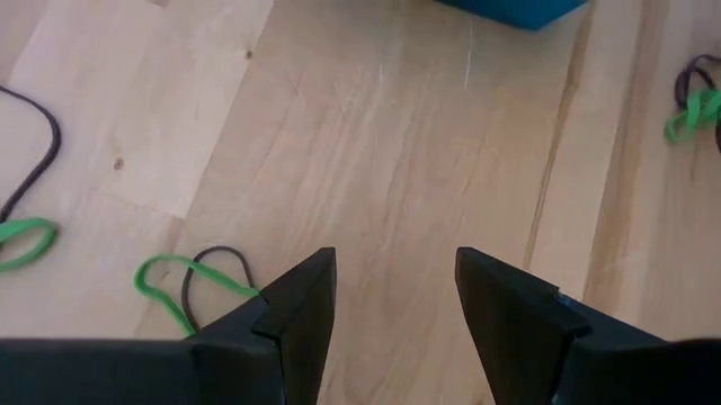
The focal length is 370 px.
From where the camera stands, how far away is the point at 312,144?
0.643 feet

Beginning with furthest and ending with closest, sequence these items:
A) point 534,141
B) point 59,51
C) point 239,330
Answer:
point 534,141 → point 59,51 → point 239,330

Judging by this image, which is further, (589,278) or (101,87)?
(589,278)

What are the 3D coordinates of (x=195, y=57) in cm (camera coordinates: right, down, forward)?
(-8.6, -7.6, 18.6)

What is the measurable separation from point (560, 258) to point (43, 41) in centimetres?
30.0

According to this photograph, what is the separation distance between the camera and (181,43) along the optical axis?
18.5 centimetres

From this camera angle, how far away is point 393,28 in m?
0.214

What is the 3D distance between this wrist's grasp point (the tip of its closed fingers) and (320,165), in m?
0.101

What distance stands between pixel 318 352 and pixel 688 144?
0.314 m

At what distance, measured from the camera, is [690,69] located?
0.879 ft

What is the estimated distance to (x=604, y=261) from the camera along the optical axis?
0.768ft

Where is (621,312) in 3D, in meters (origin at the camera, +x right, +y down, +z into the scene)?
(0.167, 0.069, 0.234)

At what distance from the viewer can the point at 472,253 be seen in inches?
3.97

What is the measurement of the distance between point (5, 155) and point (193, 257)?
0.303 feet

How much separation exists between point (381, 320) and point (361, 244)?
42 mm

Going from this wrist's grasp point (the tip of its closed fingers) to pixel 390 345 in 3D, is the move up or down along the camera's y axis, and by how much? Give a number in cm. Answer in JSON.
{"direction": "down", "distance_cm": 5.6}

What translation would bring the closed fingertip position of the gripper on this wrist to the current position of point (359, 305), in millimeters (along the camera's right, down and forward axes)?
(-12, 34, 84)

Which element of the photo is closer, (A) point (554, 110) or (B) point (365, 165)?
(B) point (365, 165)

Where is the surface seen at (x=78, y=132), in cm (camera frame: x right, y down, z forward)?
(-13.4, -3.5, 17.0)

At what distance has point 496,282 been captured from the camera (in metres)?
0.081

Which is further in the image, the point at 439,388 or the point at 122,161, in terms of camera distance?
the point at 439,388

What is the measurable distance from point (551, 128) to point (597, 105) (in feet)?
0.141

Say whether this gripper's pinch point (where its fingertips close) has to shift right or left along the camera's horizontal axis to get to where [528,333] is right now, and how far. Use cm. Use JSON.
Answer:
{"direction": "right", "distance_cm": 2.1}

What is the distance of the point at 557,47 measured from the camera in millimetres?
241

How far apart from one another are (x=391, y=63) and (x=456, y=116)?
5.0 centimetres

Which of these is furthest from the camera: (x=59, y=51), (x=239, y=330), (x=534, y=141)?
(x=534, y=141)

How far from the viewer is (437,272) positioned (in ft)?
0.676
